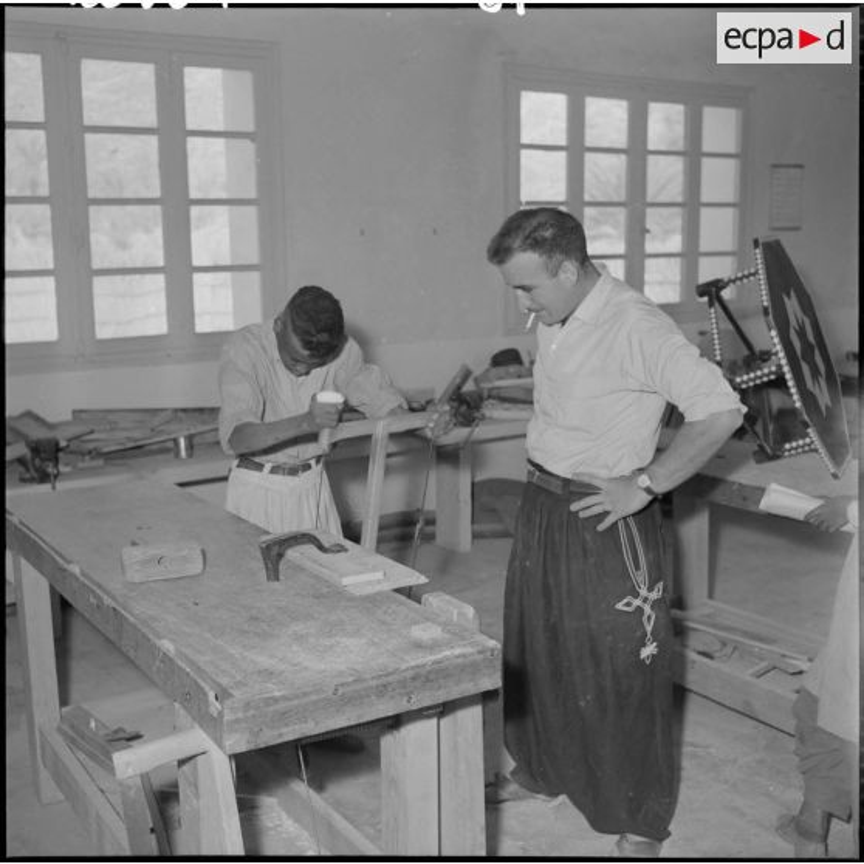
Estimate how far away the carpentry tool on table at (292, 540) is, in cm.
247.4
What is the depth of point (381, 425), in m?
3.078
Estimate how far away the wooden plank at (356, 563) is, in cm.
241.8
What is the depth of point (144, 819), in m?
2.133
